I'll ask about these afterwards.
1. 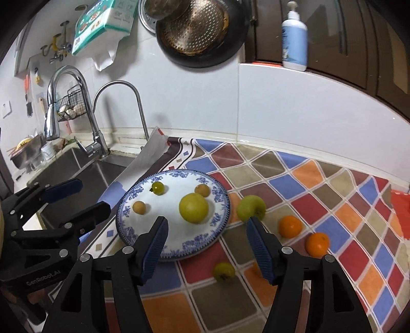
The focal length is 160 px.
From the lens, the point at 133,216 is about 27.2 cm away.
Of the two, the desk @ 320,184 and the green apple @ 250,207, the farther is the desk.
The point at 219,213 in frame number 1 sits 26.7 cm from the camera.
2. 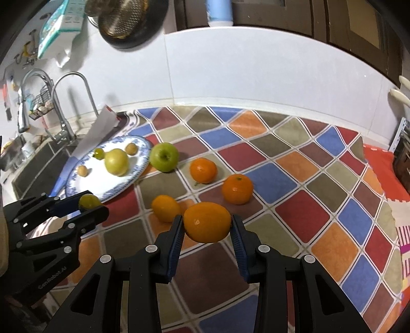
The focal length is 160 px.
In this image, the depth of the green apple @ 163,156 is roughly 24.1 cm.
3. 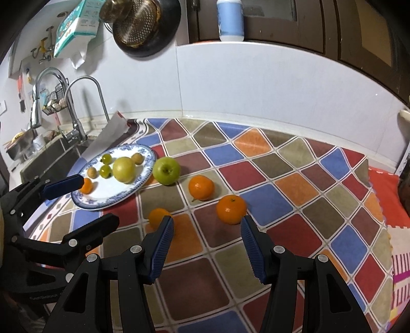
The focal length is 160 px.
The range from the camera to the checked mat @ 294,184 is 26.5 cm.
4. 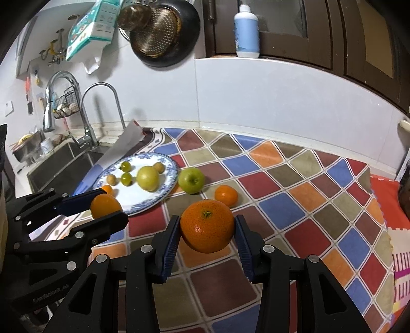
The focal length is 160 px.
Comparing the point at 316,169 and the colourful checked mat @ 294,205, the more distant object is the point at 316,169.
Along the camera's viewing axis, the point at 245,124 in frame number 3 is 35.8 cm out.
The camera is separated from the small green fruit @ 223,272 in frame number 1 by 17.3 cm.
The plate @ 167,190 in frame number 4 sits 29.3 cm from the camera.
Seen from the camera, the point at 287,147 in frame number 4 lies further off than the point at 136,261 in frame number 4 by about 29.2 cm.
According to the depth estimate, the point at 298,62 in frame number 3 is 23.1 cm from the camera.
